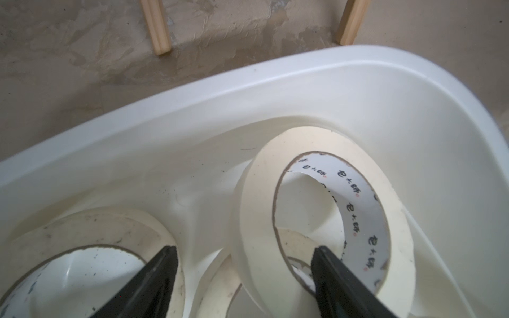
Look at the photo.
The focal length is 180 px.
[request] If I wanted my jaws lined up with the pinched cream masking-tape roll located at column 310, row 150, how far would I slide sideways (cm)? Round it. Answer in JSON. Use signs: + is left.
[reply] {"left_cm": -4}
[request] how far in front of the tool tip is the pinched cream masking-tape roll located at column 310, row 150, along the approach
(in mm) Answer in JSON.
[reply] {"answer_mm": 39}
